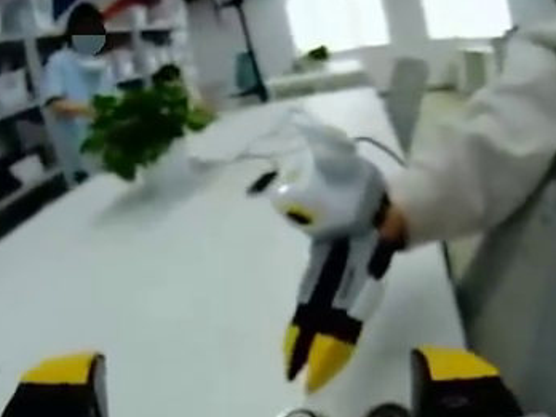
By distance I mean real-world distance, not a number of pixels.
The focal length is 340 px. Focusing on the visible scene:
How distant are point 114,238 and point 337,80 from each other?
284.7 centimetres

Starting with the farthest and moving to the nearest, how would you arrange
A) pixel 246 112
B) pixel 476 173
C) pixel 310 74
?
1. pixel 310 74
2. pixel 246 112
3. pixel 476 173

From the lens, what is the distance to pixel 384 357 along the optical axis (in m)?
0.30

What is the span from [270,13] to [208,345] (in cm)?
518.9

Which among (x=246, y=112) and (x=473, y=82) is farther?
(x=473, y=82)

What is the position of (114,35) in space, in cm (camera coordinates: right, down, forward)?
(-172.6, -184.8, 299.3)

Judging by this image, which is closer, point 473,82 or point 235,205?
point 235,205

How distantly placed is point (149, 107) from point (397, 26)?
4743mm

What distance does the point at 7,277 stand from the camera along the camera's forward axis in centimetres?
59.4

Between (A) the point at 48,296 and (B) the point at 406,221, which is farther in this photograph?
(A) the point at 48,296

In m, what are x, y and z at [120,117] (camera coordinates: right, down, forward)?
(-0.384, -0.224, 0.751)

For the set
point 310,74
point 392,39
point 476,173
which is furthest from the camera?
point 392,39

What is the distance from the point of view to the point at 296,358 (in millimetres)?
267

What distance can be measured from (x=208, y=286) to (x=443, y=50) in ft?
17.15

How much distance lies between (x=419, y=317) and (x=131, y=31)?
3.68m

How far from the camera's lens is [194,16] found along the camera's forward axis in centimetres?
448.4

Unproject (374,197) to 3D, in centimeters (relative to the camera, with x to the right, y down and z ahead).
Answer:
(7.6, -0.8, 26.1)

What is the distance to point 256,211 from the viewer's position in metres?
0.65

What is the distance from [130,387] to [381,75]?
16.851ft

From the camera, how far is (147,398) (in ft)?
0.96

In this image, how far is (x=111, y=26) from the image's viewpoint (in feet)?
8.91

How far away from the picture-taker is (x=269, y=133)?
47.73 inches

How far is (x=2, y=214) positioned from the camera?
1933mm
